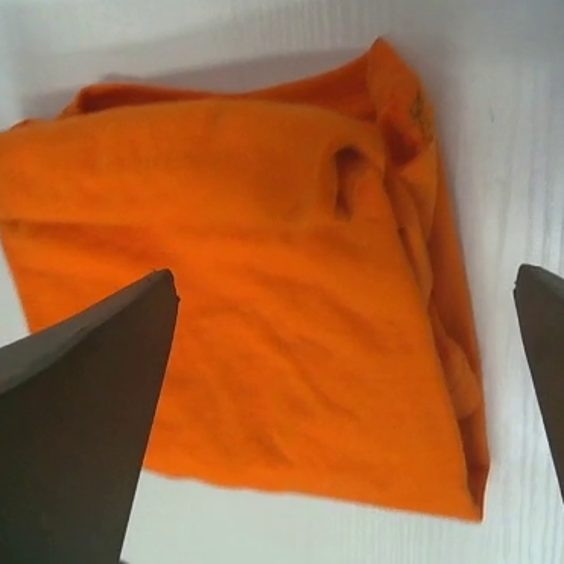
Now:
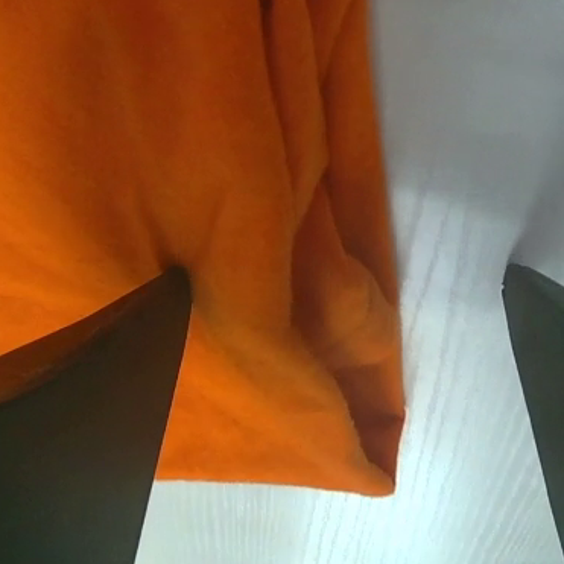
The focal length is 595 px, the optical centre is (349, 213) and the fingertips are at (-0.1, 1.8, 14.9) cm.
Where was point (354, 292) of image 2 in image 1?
[454, 357]
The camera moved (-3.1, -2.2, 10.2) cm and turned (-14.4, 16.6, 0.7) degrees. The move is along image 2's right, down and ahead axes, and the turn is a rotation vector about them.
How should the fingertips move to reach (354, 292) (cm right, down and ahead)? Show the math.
In image 1: (454, 357)
Lens distortion: small
Corrected for the turn = (454, 357) rotated by (14.4, -16.6, -0.7) degrees = (280, 203)
Shift in y = 203 - 292 = -89 px
Pixels from centre = 203 - 213 = -10 px
Depth = (focal length * move down - pixels from centre * move ahead) / shift = (595 * (-2.2) - (-10) * 10.2) / (-89) = (-1309 - (-102)) / (-89) = -1207 / (-89) = 13.6 cm
Right of the camera = (x - centre x) * depth / focal length = (354 - 349) * 13.6 / 595 = 0.1 cm
Down from the camera = (y - centre y) * depth / focal length = (292 - 213) * 13.6 / 595 = 1.8 cm
Offset = (right, down, depth) - fingertips = (0.1, 1.8, 13.6) - (-0.1, 1.8, 14.9) = (0.2, 0.0, -1.3) cm
Would closing now pinch that exact spot? yes
